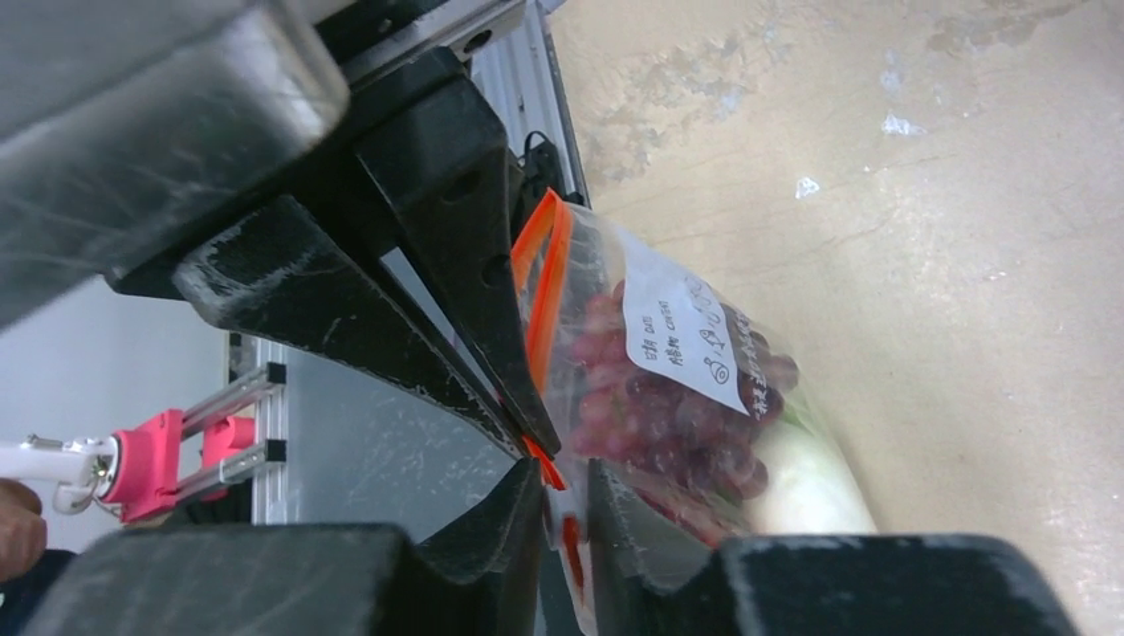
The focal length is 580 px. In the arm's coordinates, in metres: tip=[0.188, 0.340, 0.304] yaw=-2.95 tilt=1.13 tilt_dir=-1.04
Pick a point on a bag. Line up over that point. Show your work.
Bag: at (668, 383)
Where the gripper would land: (729, 475)
Gap right in the picture ≈ -0.013 m
Gap up in the picture ≈ 0.037 m
Picture right, in the arm's axes = (cos(yaw), sin(yaw)) = (cos(-2.95), sin(-2.95)) = (-0.982, -0.190)
Picture up, in the arm's axes = (-sin(yaw), cos(yaw)) = (0.190, -0.982)
Move = gap right * picture right + gap up * picture up = -0.013 * (-0.982, -0.190) + 0.037 * (0.190, -0.982) = (0.020, -0.034) m
New position = tip + move = (0.188, 0.340) + (0.020, -0.034) = (0.208, 0.306) m
Length of the move = sqrt(0.020^2 + (-0.034)^2) = 0.039 m
Lined up before the move (within 0.02 m)? 0.039 >= 0.02, so no
